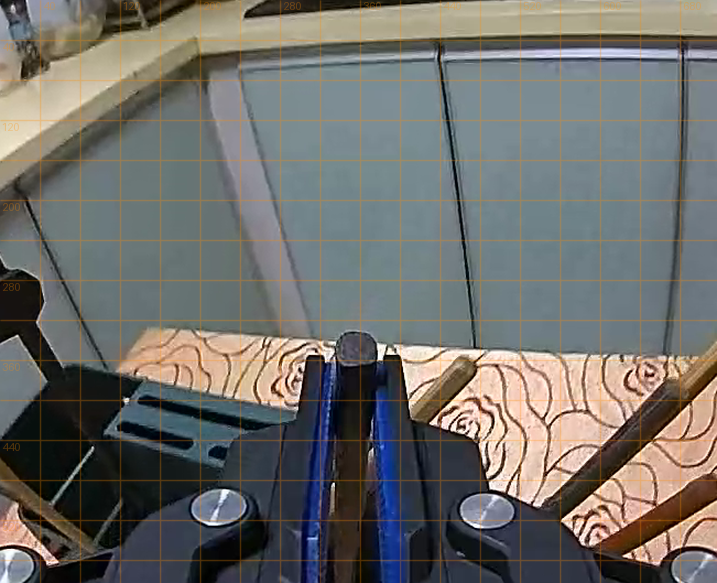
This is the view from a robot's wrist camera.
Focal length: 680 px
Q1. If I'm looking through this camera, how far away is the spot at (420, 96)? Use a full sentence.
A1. The camera depth at the spot at (420, 96) is 102.2cm.

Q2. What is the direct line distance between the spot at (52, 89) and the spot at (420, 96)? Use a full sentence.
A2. Going straight from the spot at (52, 89) to the spot at (420, 96) covers 60.6cm.

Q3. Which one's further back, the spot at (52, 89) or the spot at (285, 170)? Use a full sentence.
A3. Of the spot at (52, 89) and the spot at (285, 170), the one with the larger depth is the spot at (285, 170).

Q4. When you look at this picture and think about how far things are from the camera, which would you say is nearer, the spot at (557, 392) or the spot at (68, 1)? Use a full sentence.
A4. Between the spot at (557, 392) and the spot at (68, 1), the one closer to the camera is the spot at (557, 392).

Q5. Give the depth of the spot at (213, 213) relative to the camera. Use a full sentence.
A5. The spot at (213, 213) lies at roughly 123.4cm from the camera.

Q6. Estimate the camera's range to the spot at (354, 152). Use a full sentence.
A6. From where the picture was taken, the spot at (354, 152) is about 113.3cm away.

